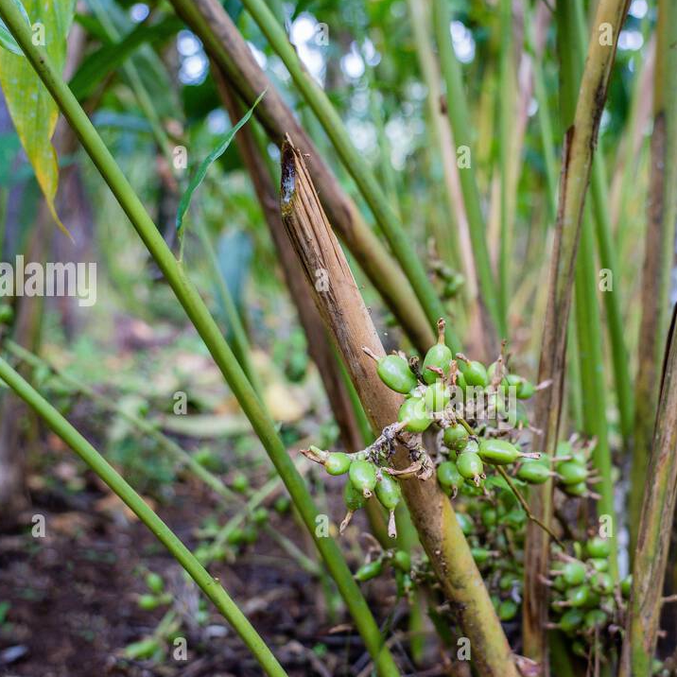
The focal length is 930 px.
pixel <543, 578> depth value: 519 mm
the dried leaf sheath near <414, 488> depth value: 416 mm
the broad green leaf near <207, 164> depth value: 368 mm
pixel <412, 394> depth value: 375 mm
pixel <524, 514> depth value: 531 mm
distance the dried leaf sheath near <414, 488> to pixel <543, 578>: 134 mm
